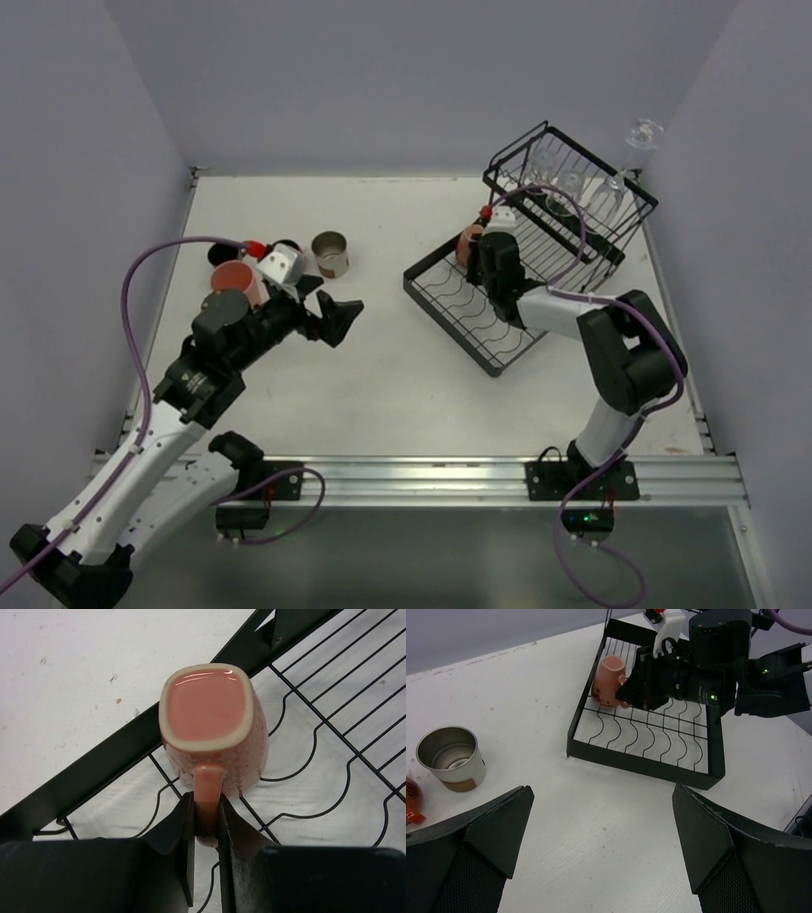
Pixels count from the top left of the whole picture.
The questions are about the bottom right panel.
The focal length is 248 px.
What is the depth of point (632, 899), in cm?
36.5
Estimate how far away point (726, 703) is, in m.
0.339
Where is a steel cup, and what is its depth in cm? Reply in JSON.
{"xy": [450, 758], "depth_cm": 39.9}
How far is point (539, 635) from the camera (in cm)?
65.2
